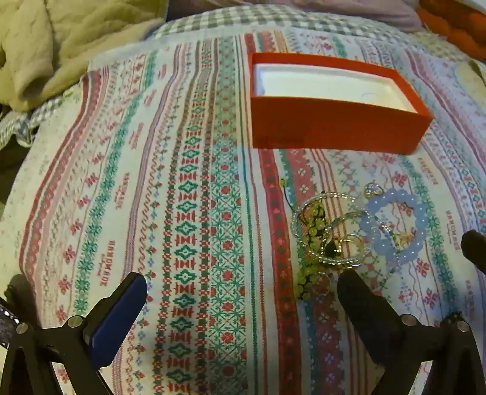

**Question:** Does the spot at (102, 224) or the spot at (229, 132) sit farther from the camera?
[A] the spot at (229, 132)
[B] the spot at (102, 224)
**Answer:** A

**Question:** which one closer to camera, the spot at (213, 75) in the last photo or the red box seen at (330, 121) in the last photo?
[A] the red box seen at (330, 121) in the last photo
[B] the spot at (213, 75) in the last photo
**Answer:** A

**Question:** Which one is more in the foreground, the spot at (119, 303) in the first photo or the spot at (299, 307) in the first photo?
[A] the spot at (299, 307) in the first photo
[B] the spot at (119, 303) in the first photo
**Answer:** B

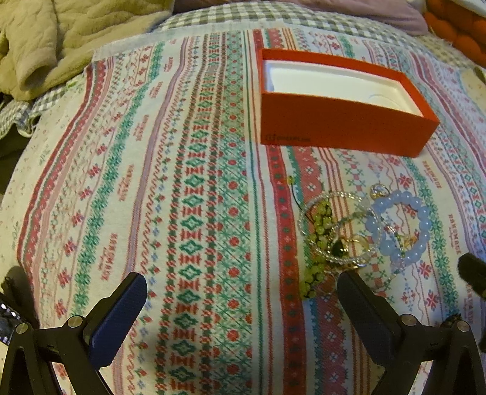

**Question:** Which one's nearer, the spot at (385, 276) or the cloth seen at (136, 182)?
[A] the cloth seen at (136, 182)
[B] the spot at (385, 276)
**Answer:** B

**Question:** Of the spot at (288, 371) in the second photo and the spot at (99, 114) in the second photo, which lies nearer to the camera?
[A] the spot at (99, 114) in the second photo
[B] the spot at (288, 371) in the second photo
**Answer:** B

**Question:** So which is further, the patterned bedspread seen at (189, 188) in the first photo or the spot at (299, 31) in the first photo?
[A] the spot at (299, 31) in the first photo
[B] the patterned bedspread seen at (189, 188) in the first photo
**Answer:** A

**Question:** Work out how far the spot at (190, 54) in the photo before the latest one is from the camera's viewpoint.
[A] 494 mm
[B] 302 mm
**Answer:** B

